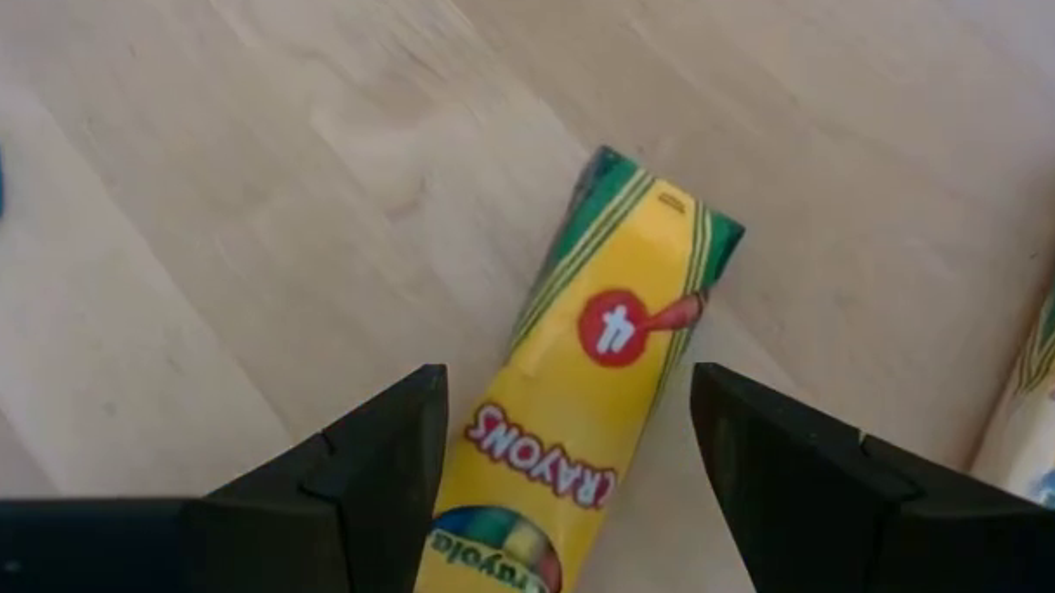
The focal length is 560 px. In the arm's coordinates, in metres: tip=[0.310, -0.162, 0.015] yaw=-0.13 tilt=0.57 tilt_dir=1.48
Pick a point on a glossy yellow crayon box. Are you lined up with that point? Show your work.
Glossy yellow crayon box: at (543, 443)
Going straight down, the gripper lands at: (569, 384)
Error right in the picture: about -0.005 m
Error up in the picture: about -0.011 m
Picture right, in the arm's axes = (cos(yaw), sin(yaw)) = (cos(-0.13), sin(-0.13)) = (0.992, -0.130)
Picture up, in the arm's axes = (-sin(yaw), cos(yaw)) = (0.130, 0.992)
Move = error right * picture right + error up * picture up = -0.005 * (0.992, -0.130) + (-0.011) * (0.130, 0.992) = (-0.006, -0.010) m
New position = tip + move = (0.310, -0.162) + (-0.006, -0.010) = (0.304, -0.172) m
Length of the move = sqrt((-0.006)^2 + (-0.010)^2) = 0.012 m
Lined up (within 0.02 m)? 0.012 < 0.02, so yes
